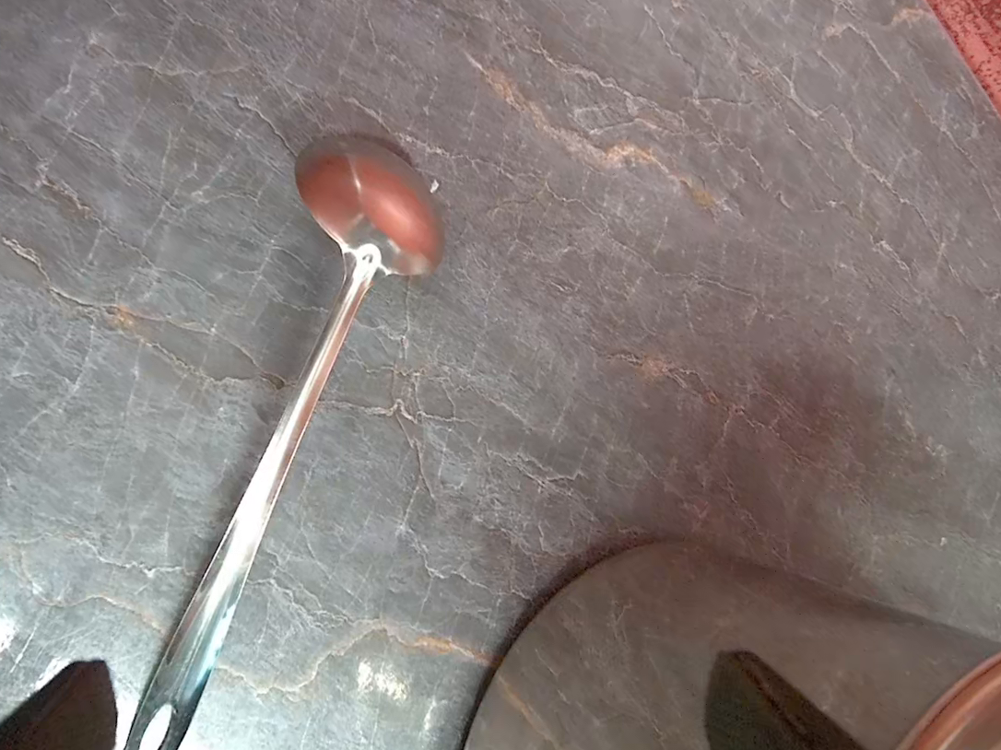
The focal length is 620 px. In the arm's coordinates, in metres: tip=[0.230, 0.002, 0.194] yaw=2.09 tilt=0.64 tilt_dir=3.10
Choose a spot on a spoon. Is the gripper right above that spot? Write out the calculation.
Spoon: pixel (277, 435)
Going straight down, the gripper lands at: (256, 488)
Offset right in the image ~ 0.008 m
Offset up in the image ~ 0.021 m
Image right, in the arm's axes = (cos(yaw), sin(yaw)) = (cos(2.09), sin(2.09)) = (-0.496, 0.868)
Image up, in the arm's axes = (-sin(yaw), cos(yaw)) = (-0.868, -0.496)
Move = offset right * image right + offset up * image up = 0.008 * (-0.496, 0.868) + 0.021 * (-0.868, -0.496) = (-0.022, -0.003) m
Target = tip + move = (0.230, 0.002) + (-0.022, -0.003) = (0.208, -0.001) m
Length of the move = sqrt((-0.022)**2 + (-0.003)**2) = 0.022 m
Lined up (within 0.02 m)? 0.022 >= 0.02, so no
